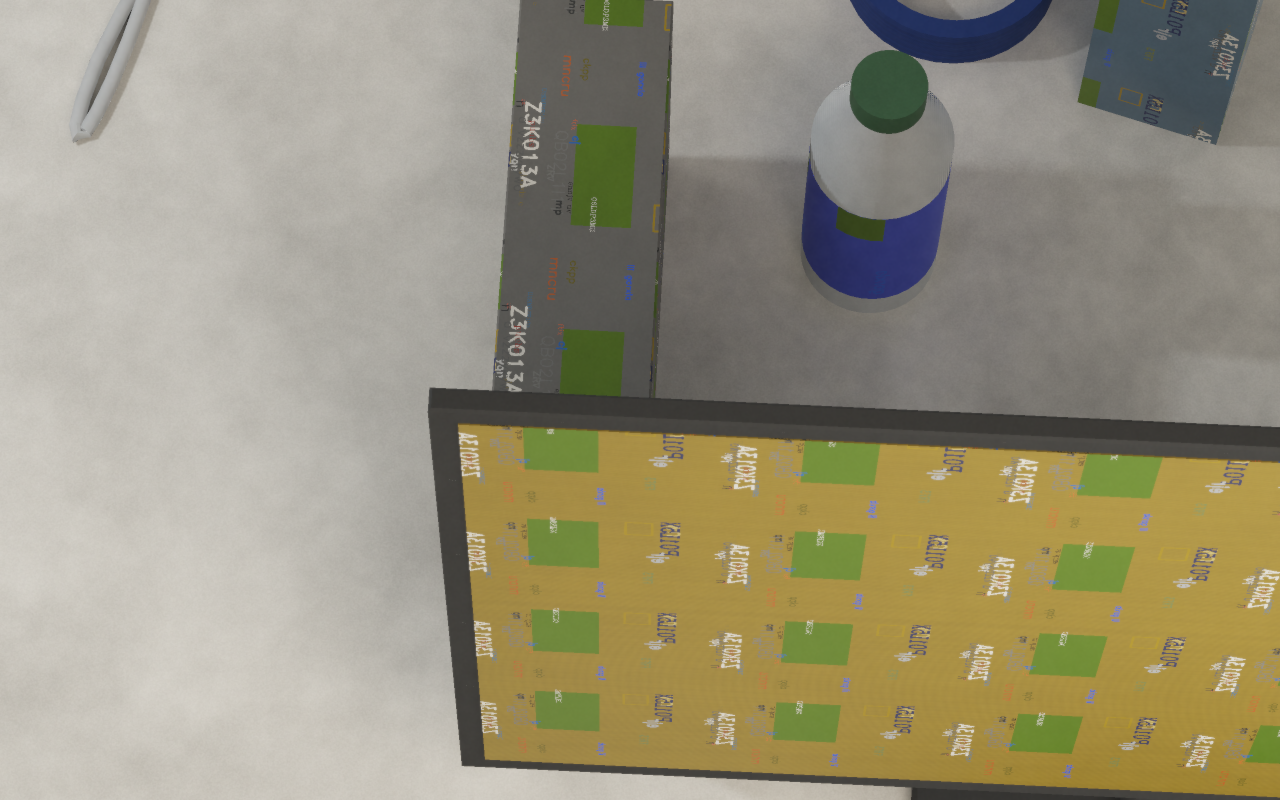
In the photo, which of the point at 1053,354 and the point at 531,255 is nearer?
the point at 531,255

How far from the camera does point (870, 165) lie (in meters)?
1.784

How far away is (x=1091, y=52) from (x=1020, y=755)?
0.365 m

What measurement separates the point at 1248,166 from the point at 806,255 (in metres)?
0.196

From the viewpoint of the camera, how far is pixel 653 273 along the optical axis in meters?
1.743

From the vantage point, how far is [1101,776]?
1.671 meters

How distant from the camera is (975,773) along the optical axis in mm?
1674

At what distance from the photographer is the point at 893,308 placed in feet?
6.223

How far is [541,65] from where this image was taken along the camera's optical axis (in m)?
1.776

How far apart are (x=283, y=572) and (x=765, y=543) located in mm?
431

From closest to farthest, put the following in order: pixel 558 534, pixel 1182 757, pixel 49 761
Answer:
pixel 558 534, pixel 1182 757, pixel 49 761

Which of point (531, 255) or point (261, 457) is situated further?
point (261, 457)

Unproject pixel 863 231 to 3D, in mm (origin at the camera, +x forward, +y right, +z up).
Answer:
(1822, 90, 68)

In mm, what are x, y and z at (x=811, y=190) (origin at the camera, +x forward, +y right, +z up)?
(1832, 69, 84)

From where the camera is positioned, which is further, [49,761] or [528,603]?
[49,761]

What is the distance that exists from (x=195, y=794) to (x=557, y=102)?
31.3cm

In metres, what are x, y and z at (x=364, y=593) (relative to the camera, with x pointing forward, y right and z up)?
(1.848, -0.112, -0.079)

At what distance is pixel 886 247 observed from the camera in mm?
1835

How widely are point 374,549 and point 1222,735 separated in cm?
39.8

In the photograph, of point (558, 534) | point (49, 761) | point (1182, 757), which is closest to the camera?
point (558, 534)

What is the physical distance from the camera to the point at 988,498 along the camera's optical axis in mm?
1416

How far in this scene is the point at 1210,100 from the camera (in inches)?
74.49

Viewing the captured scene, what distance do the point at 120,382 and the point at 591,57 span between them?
25.6 centimetres
